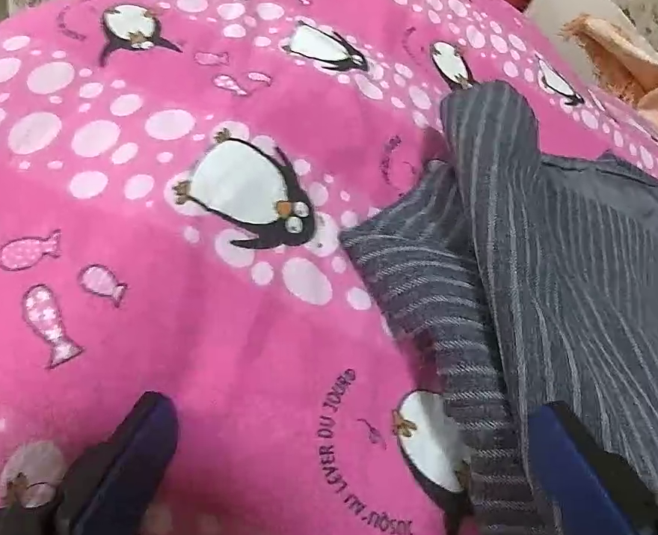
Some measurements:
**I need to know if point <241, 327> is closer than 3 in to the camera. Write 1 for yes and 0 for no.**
0

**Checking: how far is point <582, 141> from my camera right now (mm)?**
~319 mm

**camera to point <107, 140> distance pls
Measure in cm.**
~14.9 cm

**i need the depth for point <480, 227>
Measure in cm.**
~15.3 cm

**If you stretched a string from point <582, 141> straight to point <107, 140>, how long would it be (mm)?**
~333 mm

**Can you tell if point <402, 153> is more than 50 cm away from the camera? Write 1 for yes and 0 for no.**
0

